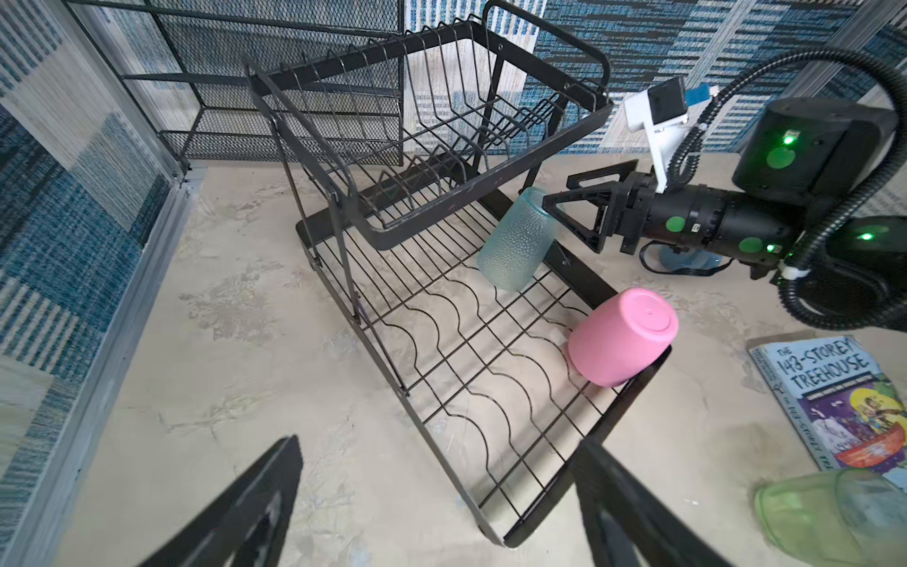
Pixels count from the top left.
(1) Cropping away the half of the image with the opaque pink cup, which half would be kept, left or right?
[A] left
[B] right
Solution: [A] left
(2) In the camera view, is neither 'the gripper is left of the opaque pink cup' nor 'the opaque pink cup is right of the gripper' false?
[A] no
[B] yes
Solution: [B] yes
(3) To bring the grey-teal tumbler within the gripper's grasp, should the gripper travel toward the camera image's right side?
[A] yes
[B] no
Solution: [A] yes
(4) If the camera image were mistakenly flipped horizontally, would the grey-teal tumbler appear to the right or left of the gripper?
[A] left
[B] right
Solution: [A] left
